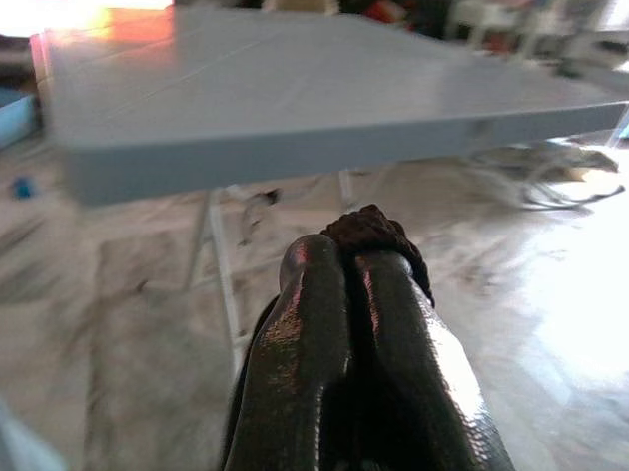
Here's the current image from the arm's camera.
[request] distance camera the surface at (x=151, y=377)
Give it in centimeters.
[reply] 90.6
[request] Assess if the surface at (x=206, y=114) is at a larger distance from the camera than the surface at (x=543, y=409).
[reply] No
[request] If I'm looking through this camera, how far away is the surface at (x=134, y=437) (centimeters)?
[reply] 81.5
